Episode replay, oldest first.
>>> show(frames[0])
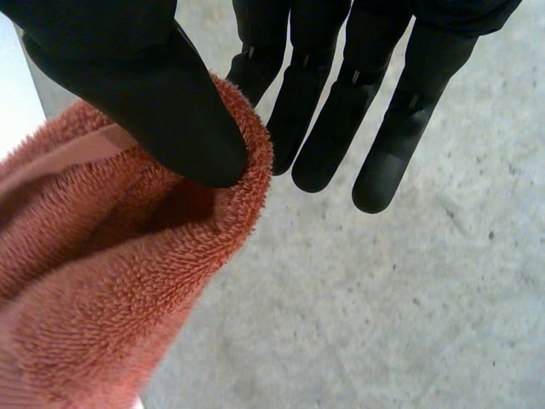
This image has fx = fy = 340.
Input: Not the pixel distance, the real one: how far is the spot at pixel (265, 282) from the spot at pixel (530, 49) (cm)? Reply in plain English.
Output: The vector from the spot at pixel (265, 282) to the spot at pixel (530, 49) has a length of 59.5 centimeters.
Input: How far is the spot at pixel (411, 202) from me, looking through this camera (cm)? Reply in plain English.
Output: The camera is separated from the spot at pixel (411, 202) by 53.1 centimeters.
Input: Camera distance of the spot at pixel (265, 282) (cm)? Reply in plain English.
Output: The depth of the spot at pixel (265, 282) is 53.8 centimeters.
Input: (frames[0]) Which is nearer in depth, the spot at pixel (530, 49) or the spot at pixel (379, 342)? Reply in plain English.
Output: The spot at pixel (530, 49) and the spot at pixel (379, 342) differ in depth, and the closer of them is the spot at pixel (379, 342).
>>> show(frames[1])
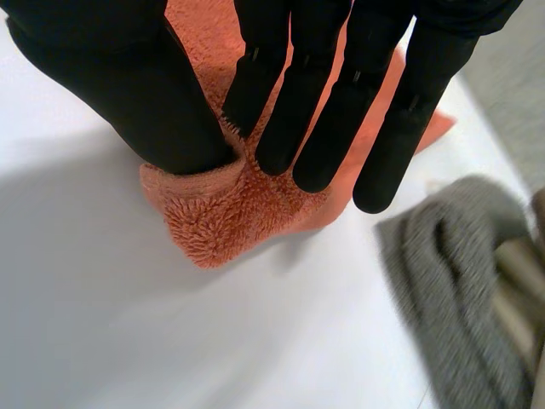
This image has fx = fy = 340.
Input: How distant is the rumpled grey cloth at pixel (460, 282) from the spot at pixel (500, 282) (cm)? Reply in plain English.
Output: In the real scene, the spot at pixel (500, 282) and the rumpled grey cloth at pixel (460, 282) are separated by 2.5 centimeters, point to point.
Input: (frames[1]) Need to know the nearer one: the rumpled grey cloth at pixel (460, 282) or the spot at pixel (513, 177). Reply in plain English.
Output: Comparing how far the rumpled grey cloth at pixel (460, 282) and the spot at pixel (513, 177) are from the camera, the nearer is the rumpled grey cloth at pixel (460, 282).
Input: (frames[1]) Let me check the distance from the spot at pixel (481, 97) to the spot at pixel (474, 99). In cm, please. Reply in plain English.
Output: Measured in 3D, the distance from the spot at pixel (481, 97) to the spot at pixel (474, 99) is 0.9 centimeters.
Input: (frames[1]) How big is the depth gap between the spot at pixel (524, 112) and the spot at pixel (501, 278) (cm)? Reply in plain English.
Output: The distance from the camera to the spot at pixel (524, 112) exceeds that to the spot at pixel (501, 278) by 30.6 centimeters.
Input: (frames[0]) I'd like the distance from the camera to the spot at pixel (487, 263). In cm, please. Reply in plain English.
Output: Measured from the camera, the spot at pixel (487, 263) is 49.1 centimeters away.
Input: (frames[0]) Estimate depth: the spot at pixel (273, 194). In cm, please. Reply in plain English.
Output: Along the camera's viewing axis, the spot at pixel (273, 194) is 57.3 centimeters out.
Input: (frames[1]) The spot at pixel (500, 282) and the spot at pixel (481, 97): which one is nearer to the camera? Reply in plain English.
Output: Measured from the camera, the closer of the spot at pixel (500, 282) and the spot at pixel (481, 97) is the spot at pixel (500, 282).
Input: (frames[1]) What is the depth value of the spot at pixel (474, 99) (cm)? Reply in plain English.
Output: The camera sees the spot at pixel (474, 99) at a depth of 53.1 centimeters.
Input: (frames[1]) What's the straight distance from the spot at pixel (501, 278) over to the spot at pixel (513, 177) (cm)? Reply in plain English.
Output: A string stretched from the spot at pixel (501, 278) to the spot at pixel (513, 177) would measure 42.2 centimeters.
